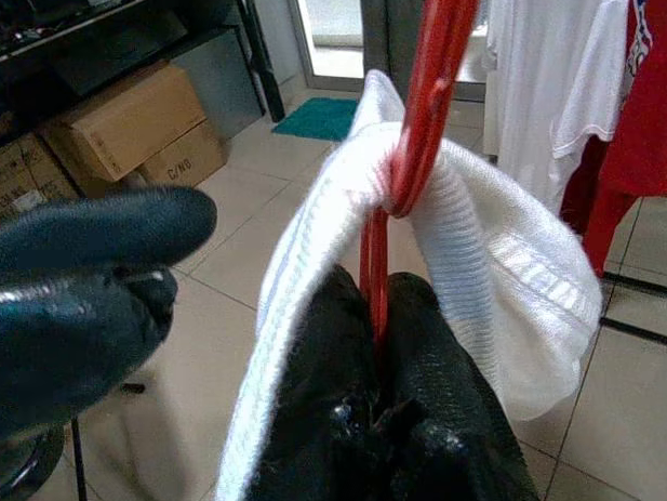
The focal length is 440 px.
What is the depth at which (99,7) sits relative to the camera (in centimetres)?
136.5

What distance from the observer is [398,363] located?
66 millimetres

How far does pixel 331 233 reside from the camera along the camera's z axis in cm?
6.2

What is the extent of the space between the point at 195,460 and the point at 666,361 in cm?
99.9

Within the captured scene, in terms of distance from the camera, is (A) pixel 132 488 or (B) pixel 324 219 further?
(A) pixel 132 488

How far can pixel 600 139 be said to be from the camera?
69.5cm

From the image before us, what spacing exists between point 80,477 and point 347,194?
38.86 inches

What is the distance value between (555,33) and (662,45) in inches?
6.28

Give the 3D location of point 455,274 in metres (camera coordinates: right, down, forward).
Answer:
(0.022, 0.004, 0.080)

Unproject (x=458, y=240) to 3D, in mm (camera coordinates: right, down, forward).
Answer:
(22, -2, 78)

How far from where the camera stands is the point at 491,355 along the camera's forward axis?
0.321 ft

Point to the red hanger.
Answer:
(422, 110)

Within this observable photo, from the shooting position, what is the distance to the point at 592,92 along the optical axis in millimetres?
606

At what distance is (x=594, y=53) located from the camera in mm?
580

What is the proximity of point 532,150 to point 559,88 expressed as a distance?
127 millimetres

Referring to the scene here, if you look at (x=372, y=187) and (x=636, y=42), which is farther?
(x=636, y=42)

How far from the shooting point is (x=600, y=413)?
859mm

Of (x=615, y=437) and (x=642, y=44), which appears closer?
(x=642, y=44)
